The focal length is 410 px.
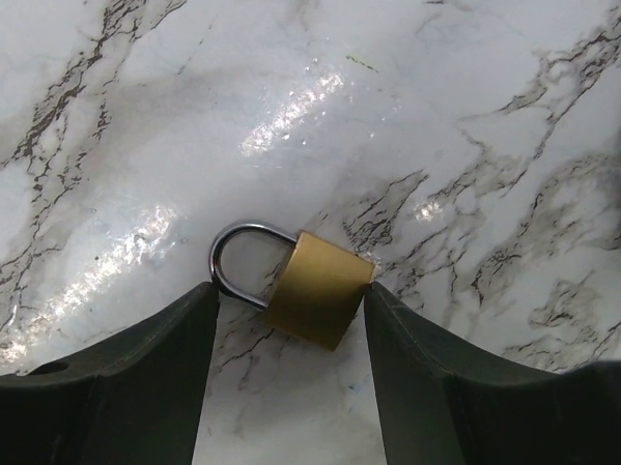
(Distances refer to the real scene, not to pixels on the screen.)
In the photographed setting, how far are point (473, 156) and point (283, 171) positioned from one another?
3.01 inches

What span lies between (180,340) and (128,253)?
58 millimetres

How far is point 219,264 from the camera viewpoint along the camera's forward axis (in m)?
0.152

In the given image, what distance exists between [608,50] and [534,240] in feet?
0.273

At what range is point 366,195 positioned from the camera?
0.158 metres

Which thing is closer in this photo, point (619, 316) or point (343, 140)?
point (343, 140)

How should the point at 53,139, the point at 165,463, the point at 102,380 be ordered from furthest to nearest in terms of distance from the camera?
the point at 53,139 → the point at 165,463 → the point at 102,380

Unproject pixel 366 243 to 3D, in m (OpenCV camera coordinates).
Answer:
(0.022, 0.005, 0.160)

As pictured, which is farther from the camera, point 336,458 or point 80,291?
point 336,458

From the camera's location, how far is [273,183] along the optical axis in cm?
15.3

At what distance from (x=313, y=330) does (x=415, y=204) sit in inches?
2.50

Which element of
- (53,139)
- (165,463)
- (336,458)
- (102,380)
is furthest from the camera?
(336,458)

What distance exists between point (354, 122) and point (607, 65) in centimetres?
11.0

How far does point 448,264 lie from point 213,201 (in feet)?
0.318

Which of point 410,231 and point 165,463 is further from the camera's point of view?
point 410,231

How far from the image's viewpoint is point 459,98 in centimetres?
16.0

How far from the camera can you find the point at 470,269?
168 millimetres

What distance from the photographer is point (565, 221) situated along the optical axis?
172 millimetres

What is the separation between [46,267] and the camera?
144 mm

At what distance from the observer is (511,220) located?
0.168 metres

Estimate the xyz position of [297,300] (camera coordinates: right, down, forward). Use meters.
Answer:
(-0.005, 0.024, 0.144)

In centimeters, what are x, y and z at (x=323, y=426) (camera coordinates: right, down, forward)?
(0.6, 8.0, 16.5)

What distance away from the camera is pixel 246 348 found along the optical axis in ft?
0.515
